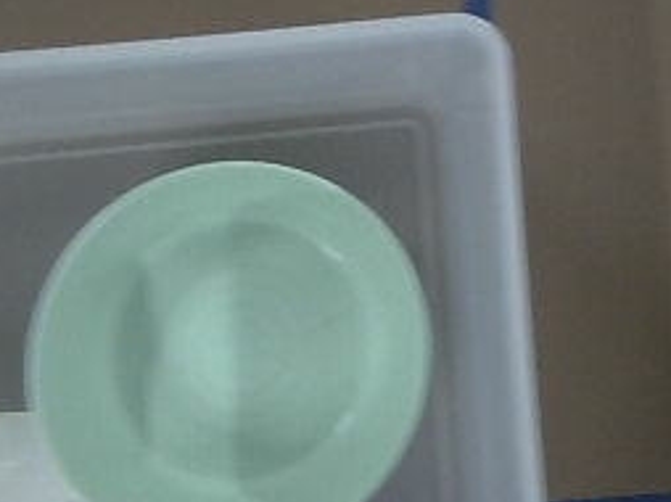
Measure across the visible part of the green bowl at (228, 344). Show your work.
True span ≈ 12.1 cm
Opposite edges: (27, 360), (429, 360)
Apparent span = 429 - 27 = 402 px
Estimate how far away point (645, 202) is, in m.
0.44
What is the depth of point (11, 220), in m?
0.42
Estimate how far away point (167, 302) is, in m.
0.42
